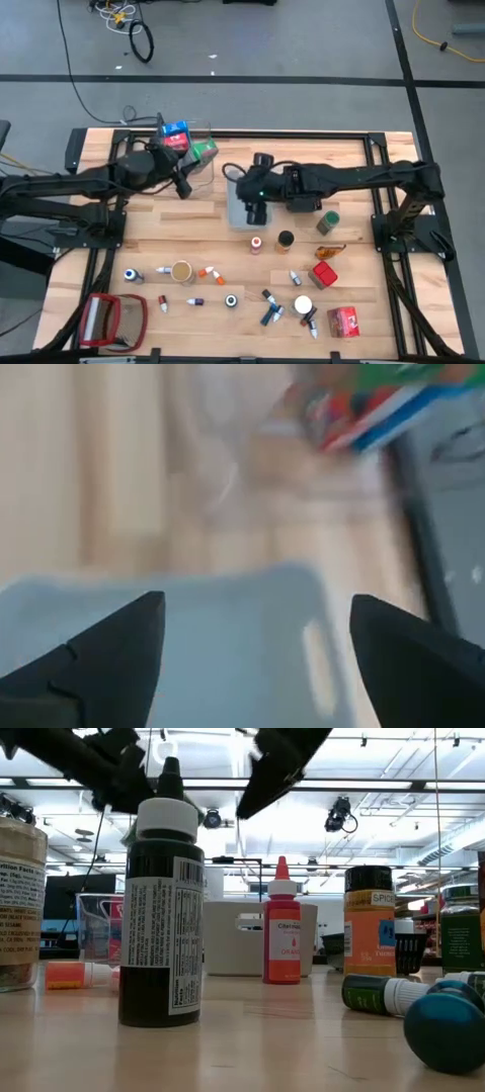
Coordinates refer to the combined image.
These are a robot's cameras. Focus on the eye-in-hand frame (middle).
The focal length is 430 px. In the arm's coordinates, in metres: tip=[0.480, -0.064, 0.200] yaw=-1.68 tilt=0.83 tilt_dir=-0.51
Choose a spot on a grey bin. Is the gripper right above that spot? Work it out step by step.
Grey bin: pixel (201, 652)
Going straight down, the gripper lands at: (120, 671)
Offset right in the picture ≈ 0.057 m
Offset up in the picture ≈ 0.015 m
Picture right, in the arm's axes = (cos(yaw), sin(yaw)) = (cos(-1.68), sin(-1.68)) = (-0.109, -0.994)
Picture up, in the arm's axes = (-sin(yaw), cos(yaw)) = (0.994, -0.109)
Move = offset right × picture right + offset up × picture up = 0.057 × (-0.109, -0.994) + 0.015 × (0.994, -0.109) = (0.009, -0.058) m
New position = tip + move = (0.480, -0.064) + (0.009, -0.058) = (0.489, -0.122) m
Length of the move = √(0.009² + (-0.058)²) = 0.059 m
Lined up (within 0.02 m)? 0.059 ≥ 0.02, so no
